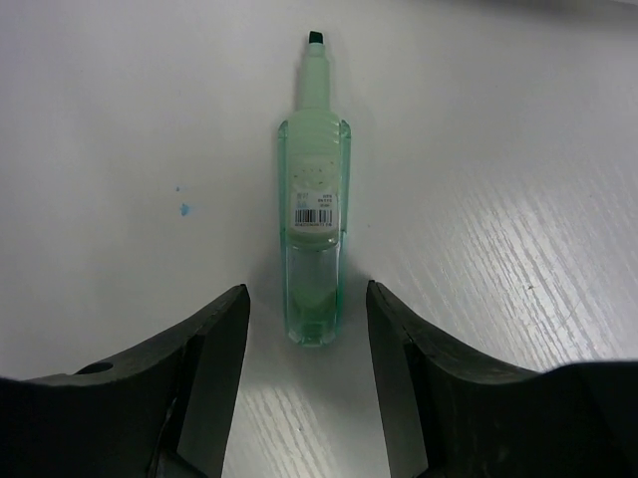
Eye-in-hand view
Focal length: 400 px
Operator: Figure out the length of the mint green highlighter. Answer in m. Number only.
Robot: 0.116
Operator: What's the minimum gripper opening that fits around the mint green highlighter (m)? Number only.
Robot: 0.025
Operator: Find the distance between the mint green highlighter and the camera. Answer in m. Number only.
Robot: 0.139
